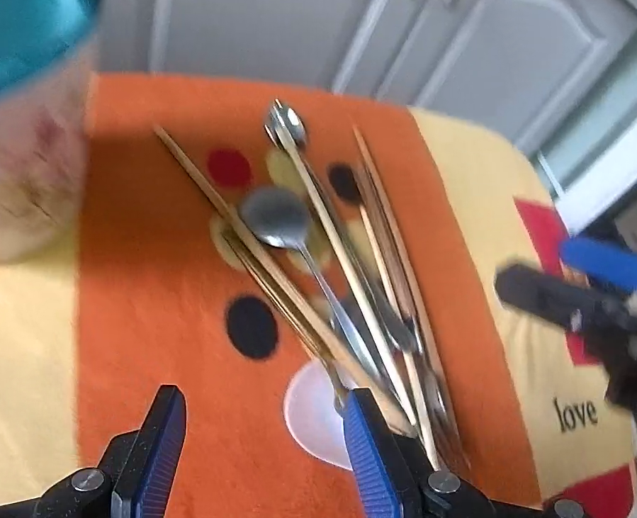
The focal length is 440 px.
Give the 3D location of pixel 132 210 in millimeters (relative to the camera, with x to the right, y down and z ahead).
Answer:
(-104, -29, 231)

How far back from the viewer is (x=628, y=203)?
766mm

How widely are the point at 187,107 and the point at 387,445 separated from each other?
0.270 metres

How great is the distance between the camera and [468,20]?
0.586 meters

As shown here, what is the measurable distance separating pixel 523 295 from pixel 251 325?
0.435 feet

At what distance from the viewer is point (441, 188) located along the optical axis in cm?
33.6

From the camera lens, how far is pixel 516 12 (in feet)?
1.881

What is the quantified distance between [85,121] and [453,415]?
24.4 centimetres

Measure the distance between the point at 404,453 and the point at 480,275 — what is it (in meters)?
0.234

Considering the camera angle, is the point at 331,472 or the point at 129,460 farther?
the point at 331,472

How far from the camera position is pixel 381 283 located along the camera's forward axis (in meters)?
0.258

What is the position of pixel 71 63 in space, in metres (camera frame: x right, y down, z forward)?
(-0.086, -0.074, 0.129)

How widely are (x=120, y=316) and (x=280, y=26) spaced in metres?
0.510

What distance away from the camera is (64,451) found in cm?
15.4

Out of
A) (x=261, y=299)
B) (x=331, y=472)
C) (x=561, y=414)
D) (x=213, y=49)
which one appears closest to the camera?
(x=331, y=472)

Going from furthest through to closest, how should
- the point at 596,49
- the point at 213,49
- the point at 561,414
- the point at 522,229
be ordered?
the point at 596,49
the point at 213,49
the point at 522,229
the point at 561,414

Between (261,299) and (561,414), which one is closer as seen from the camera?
(261,299)

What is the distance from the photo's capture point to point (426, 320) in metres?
0.255

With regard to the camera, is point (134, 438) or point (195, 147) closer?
point (134, 438)

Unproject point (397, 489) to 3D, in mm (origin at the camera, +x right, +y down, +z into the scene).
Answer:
(17, 44, 76)

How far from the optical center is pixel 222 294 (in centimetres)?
22.4

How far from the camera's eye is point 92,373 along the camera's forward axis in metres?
0.178

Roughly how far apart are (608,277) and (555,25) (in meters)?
0.638
